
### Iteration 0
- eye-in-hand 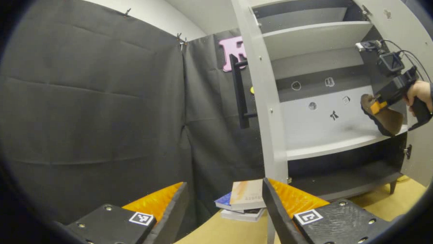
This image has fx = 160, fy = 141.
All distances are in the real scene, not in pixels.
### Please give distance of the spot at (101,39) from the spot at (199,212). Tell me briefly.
About 1.785 m, straight-line.

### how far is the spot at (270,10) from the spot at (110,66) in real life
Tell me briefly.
About 0.980 m apart.

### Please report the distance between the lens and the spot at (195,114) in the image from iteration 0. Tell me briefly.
About 1.178 m from the camera.


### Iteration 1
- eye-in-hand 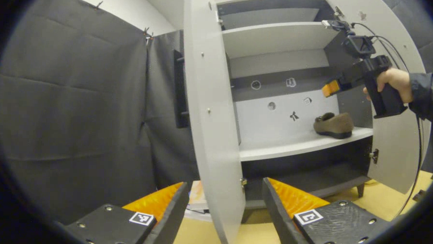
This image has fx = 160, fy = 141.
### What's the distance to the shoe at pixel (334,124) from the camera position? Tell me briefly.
About 0.385 m.

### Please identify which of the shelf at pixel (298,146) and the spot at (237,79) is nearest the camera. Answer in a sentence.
That would be the shelf at pixel (298,146).

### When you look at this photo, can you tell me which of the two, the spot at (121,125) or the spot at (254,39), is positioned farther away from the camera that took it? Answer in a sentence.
It's the spot at (121,125).

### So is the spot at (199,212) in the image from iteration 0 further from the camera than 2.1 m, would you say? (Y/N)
N

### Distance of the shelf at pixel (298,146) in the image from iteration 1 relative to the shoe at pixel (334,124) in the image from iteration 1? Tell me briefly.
approx 0.143 m

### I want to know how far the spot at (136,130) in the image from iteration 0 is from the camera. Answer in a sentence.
Its depth is about 0.897 m.

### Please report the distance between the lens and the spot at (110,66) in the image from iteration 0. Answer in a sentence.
It's roughly 0.762 m from the lens.

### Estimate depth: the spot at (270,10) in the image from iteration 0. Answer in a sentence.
I'd say 0.468 m.

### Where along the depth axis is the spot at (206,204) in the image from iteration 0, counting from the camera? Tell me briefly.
1.213 m or so.

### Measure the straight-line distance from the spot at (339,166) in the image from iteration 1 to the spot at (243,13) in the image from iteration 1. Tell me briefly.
Looks like 0.887 m.

